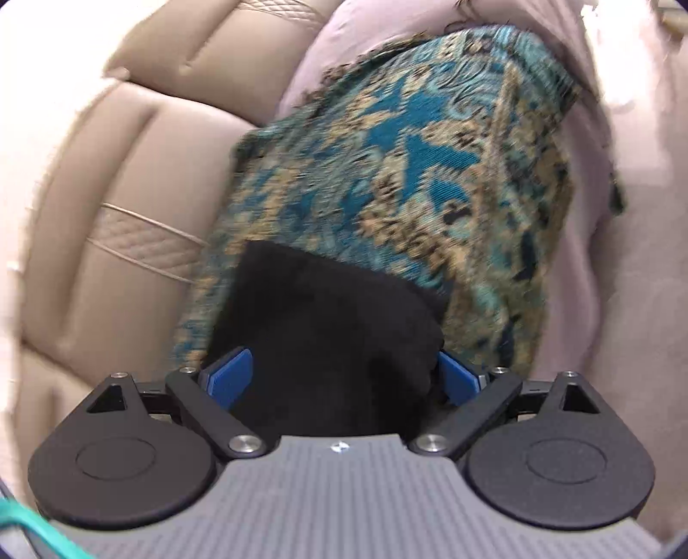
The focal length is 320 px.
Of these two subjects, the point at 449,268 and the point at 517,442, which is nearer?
the point at 517,442

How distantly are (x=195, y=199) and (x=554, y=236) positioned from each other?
56.3 cm

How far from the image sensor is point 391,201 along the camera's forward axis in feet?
0.628

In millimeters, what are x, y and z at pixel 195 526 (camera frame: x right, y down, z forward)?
(-21, 37, 31)

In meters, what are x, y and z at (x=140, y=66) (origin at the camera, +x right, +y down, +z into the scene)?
(-0.461, -0.472, 0.515)

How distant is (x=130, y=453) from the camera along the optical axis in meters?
0.044

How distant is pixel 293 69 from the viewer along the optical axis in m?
0.610

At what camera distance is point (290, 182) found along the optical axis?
0.300 m

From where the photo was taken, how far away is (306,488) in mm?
43

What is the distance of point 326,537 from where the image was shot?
32mm

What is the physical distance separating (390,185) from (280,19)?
0.689 meters

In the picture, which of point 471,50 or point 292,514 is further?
point 471,50

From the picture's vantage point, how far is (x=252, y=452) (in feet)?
0.171

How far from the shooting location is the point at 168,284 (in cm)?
52.6

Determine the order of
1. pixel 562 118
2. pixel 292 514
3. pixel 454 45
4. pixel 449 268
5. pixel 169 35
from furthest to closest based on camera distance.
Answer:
pixel 169 35 → pixel 454 45 → pixel 562 118 → pixel 449 268 → pixel 292 514

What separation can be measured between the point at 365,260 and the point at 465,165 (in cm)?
8.1

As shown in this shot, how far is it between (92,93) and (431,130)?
75.2 cm

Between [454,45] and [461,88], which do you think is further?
[454,45]

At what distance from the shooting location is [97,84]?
1.572 feet

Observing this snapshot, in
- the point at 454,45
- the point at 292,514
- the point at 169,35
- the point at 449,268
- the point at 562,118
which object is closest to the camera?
the point at 292,514

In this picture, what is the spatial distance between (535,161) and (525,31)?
17.5 centimetres

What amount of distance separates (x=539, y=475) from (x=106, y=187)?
0.717 m

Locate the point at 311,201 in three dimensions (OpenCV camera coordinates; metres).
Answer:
(-0.022, -0.055, 0.253)
